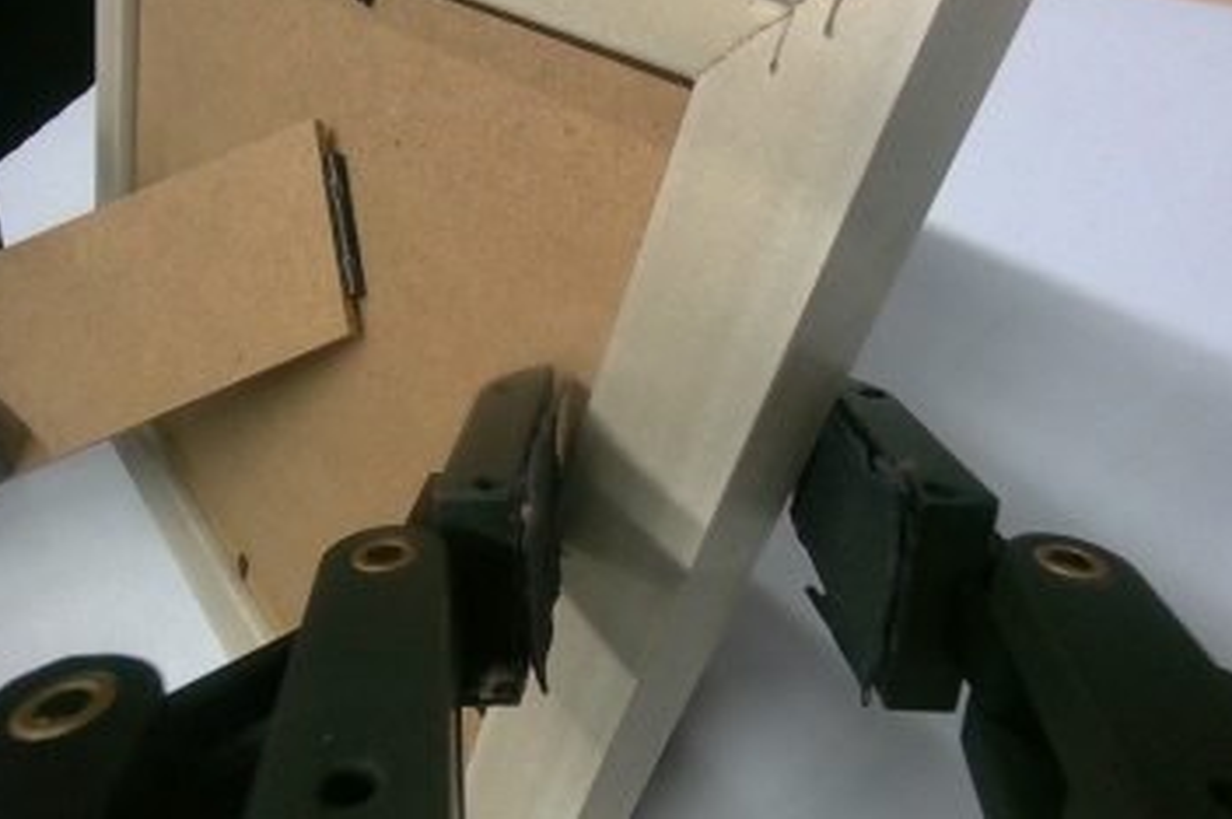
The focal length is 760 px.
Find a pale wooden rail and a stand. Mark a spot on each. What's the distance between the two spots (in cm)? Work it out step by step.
Pale wooden rail: pixel (740, 379), depth: about 8.0 cm
Stand: pixel (127, 313), depth: about 18.4 cm
Difference across the image: about 13.1 cm
Depth difference = 18.4 - 8.0 = 10.4 cm
Distance = sqrt(difference across the image^2 + depth difference^2) = sqrt(13.1^2 + 10.4^2) = 16.7 cm
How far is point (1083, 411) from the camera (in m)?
0.177
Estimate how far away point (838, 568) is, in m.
0.086
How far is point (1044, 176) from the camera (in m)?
0.212
